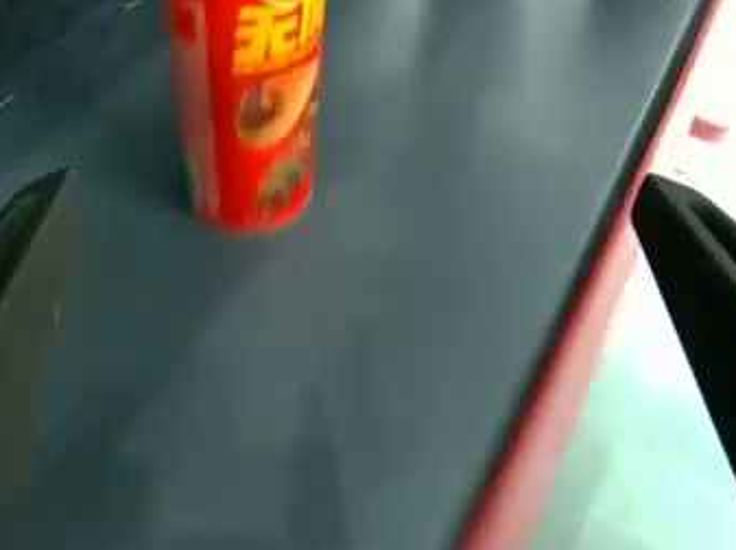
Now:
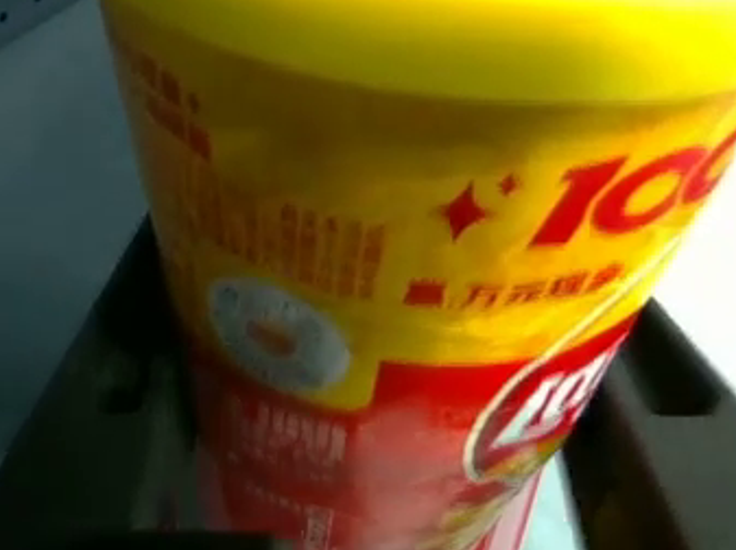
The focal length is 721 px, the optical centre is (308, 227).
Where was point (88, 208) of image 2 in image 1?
hidden
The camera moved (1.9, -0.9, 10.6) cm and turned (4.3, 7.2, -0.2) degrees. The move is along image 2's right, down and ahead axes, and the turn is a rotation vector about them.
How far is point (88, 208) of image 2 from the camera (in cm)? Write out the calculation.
Match in image 1: hidden, so can't triangulate
Depth: about 30.7 cm
